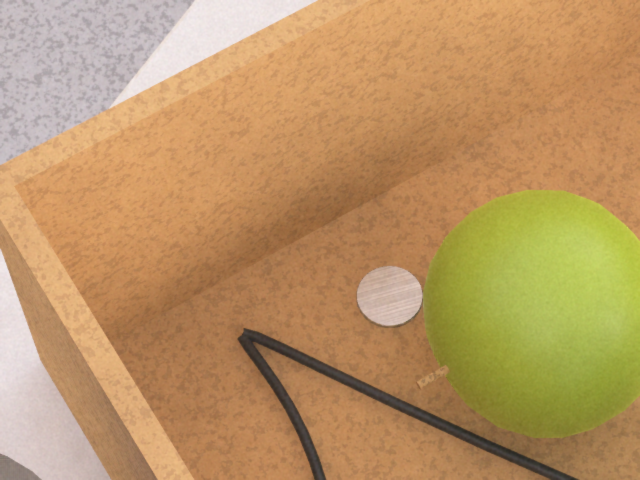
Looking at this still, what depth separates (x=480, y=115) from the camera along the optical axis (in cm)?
67.0

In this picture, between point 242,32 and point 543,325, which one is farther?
point 242,32

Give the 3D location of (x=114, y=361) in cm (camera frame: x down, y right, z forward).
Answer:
(3.1, -5.2, 52.4)

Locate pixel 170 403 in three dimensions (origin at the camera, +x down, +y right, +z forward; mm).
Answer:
(51, -47, 645)

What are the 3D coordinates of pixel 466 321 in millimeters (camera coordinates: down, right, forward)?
(23, 42, 589)

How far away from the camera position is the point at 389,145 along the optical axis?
651 mm

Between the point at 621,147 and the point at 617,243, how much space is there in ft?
0.322

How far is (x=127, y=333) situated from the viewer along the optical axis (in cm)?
65.6

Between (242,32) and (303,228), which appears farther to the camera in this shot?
(242,32)

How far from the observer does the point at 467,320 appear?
0.589 m

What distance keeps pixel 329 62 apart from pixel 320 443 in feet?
0.407

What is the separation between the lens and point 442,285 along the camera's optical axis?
599 millimetres

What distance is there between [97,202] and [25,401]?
98mm

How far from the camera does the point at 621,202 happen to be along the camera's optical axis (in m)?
0.674

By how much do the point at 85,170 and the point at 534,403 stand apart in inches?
5.66

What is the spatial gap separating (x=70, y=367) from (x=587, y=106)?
213mm

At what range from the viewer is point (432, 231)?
670 millimetres

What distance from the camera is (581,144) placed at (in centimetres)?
68.4

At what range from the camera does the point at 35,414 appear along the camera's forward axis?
0.648m

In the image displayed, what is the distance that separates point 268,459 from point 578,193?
5.36 inches

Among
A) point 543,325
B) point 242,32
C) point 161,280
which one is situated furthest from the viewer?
point 242,32

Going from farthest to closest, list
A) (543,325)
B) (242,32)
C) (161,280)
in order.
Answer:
(242,32), (161,280), (543,325)
